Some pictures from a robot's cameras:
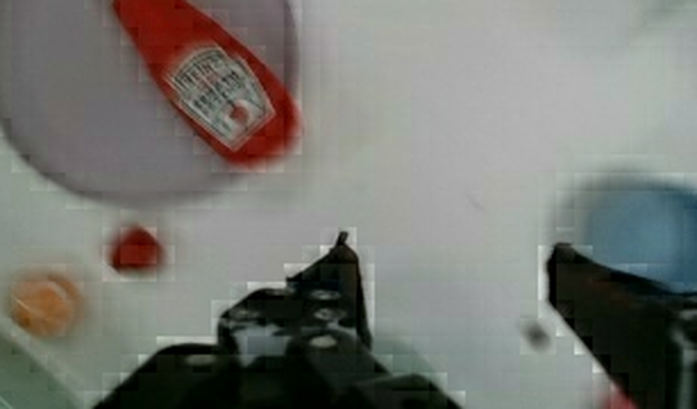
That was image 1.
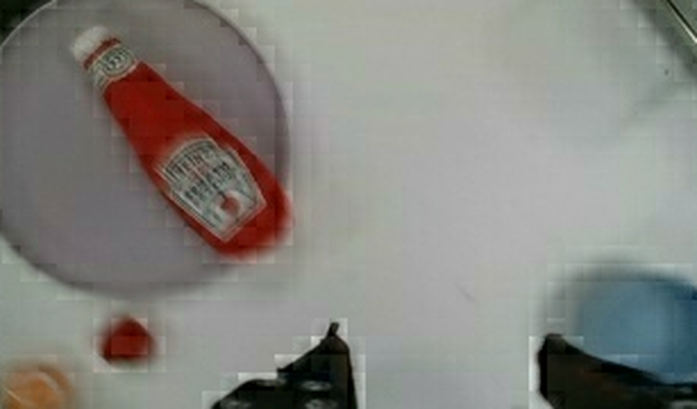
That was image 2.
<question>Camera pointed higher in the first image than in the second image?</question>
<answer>no</answer>
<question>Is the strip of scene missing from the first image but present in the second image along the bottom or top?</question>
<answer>top</answer>
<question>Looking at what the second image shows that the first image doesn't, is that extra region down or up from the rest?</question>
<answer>up</answer>
